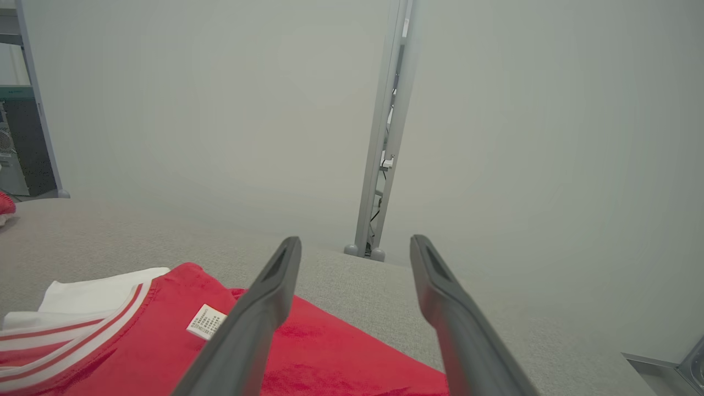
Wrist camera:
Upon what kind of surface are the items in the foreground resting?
A flat grey surface
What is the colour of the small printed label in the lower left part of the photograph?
White
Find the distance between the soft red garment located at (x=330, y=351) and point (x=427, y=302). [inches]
8.1
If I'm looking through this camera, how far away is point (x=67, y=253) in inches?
13.2
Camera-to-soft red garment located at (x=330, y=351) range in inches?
10.0
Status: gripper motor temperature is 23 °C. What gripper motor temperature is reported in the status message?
23 °C
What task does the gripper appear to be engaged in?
The gripper appears to be handling a garment, possibly in order to fold or arrange it.
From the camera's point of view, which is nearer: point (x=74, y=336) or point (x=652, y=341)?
point (x=74, y=336)
